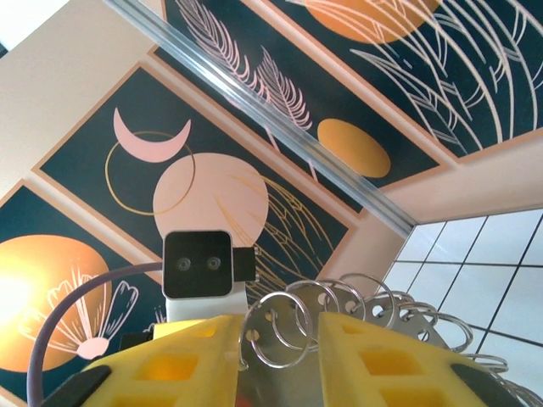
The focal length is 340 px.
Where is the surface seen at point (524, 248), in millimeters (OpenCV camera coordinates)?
(350, 57, 458)

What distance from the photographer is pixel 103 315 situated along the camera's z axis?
66.5 centimetres

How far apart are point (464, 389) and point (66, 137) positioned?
806 millimetres

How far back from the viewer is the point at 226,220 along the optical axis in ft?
2.441

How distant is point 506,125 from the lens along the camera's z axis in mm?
433

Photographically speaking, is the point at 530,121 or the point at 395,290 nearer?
the point at 530,121

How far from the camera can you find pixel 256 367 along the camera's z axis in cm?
11.3

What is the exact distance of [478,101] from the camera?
430mm

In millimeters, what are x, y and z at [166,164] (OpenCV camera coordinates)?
(-229, -94, 732)

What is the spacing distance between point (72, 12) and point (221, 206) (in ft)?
1.765

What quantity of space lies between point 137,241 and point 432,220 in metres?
0.626

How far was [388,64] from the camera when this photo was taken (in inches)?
18.52

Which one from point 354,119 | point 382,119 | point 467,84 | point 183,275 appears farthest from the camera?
point 354,119

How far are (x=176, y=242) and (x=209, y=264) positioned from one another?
0.078 feet

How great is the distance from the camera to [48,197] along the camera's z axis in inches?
26.43

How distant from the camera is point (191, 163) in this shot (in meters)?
0.744

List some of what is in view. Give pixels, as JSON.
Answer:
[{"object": "small rings", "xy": [277, 333]}]

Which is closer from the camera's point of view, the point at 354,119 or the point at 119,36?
the point at 354,119
